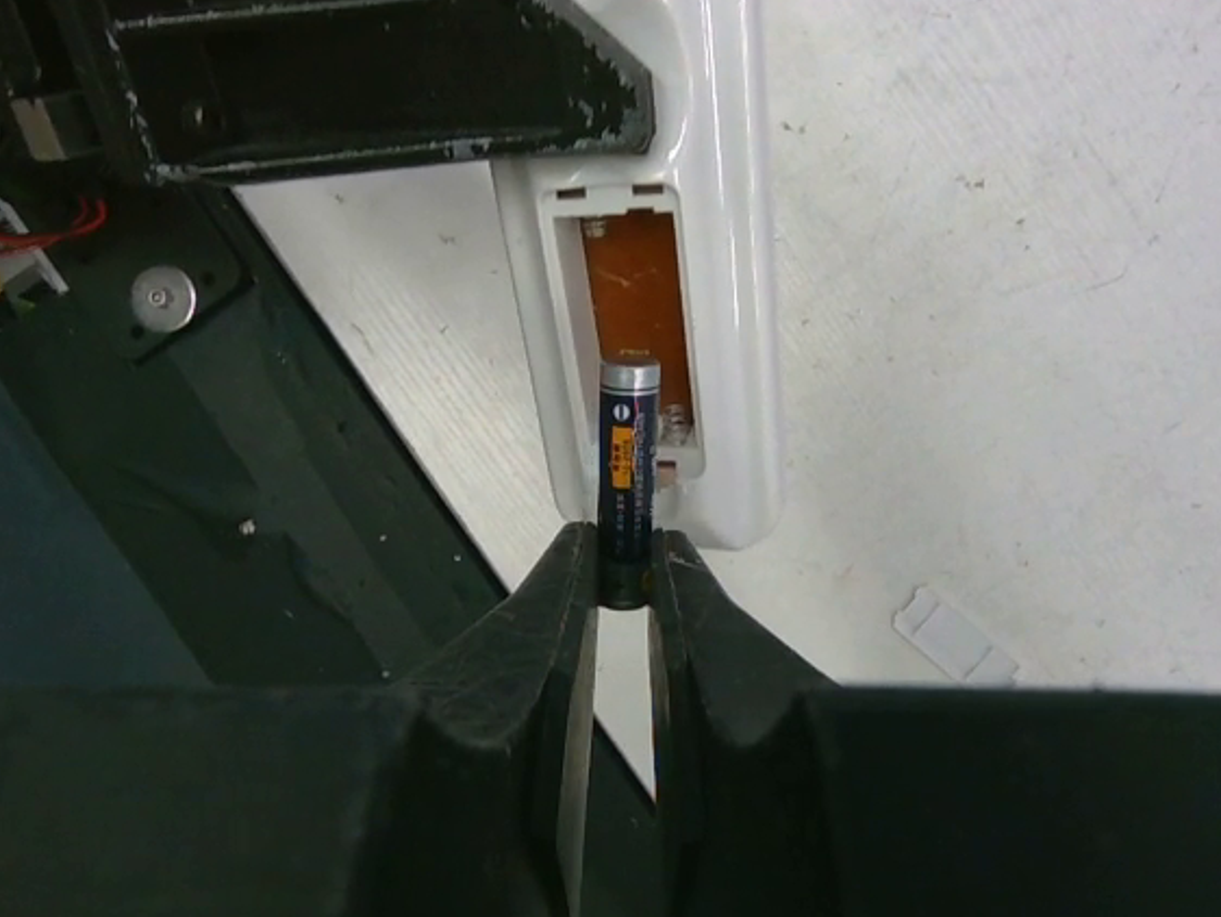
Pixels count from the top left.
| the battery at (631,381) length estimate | 4.3 cm |
